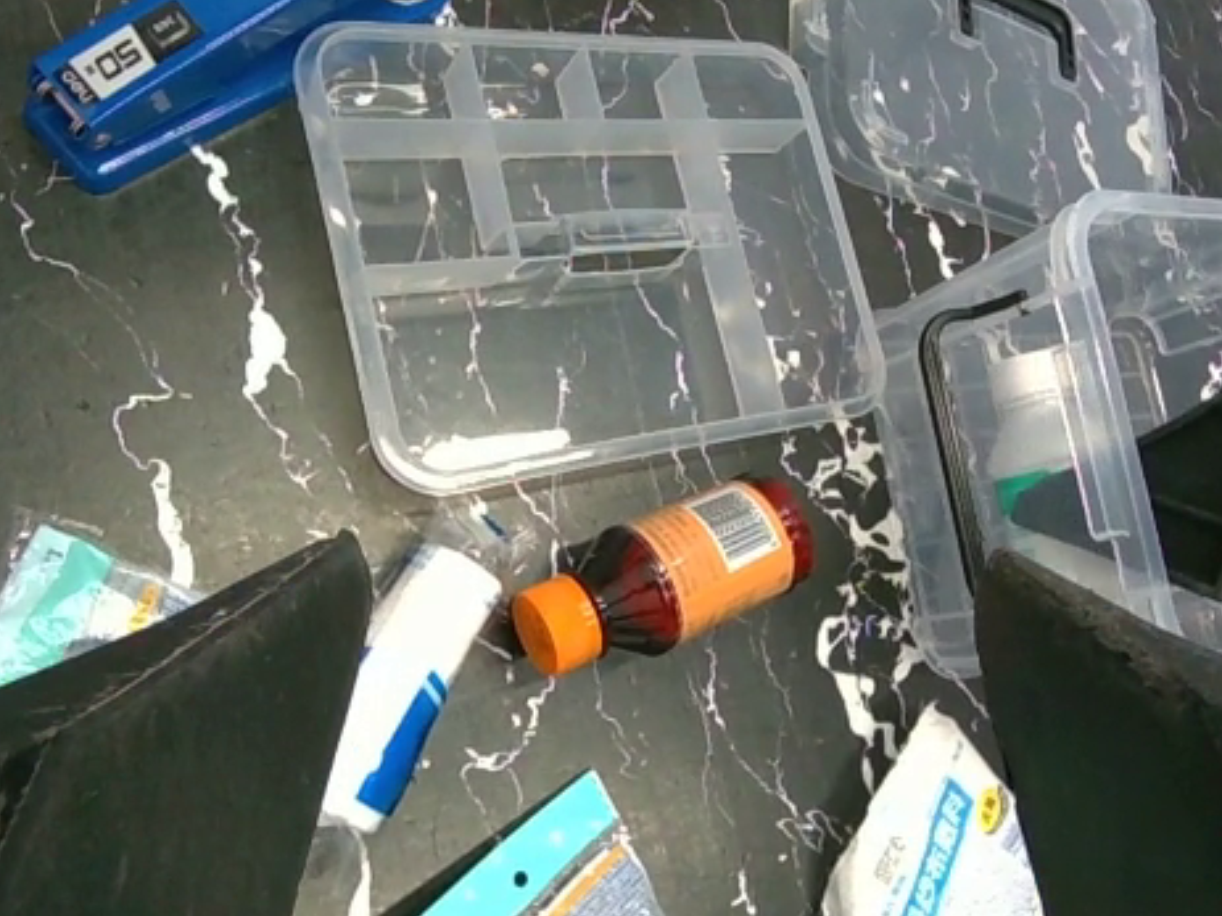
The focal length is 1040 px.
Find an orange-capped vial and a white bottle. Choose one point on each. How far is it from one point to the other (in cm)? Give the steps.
Orange-capped vial: at (671, 574), depth ≈ 32.4 cm
White bottle: at (423, 626), depth ≈ 29.8 cm
Difference in the image plane ≈ 7.2 cm
Depth difference = 32.4 - 29.8 = 2.6 cm
Total distance = √(difference in the image plane² + depth difference²) = √(7.2² + 2.6²) = 7.7 cm
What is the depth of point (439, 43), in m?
0.349
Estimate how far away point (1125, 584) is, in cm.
31.6
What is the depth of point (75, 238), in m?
0.302
